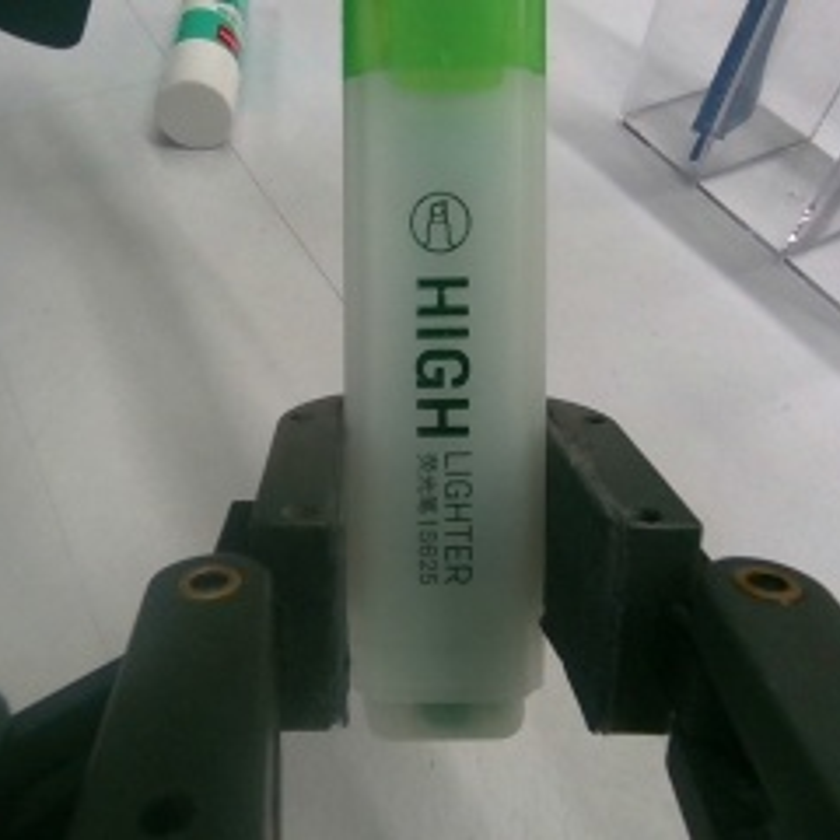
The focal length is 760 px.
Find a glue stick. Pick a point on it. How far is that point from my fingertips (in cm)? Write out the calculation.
Where the fingertips would meet: at (433, 463), depth: about 11.2 cm
Glue stick: at (208, 75), depth: about 24.4 cm
Ahead = object depth - fingertip depth = 24.4 - 11.2 = 13.2 cm
Right of the fingertips: about -6.2 cm
Down from the fingertips: about -11.7 cm
Straight-line distance = sqrt(ahead^2 + right^2 + down^2) = sqrt(13.2^2 + (-6.2)^2 + (-11.7)^2) = 18.7 cm
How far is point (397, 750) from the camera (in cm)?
15.1
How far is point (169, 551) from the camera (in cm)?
17.3
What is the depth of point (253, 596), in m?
0.07
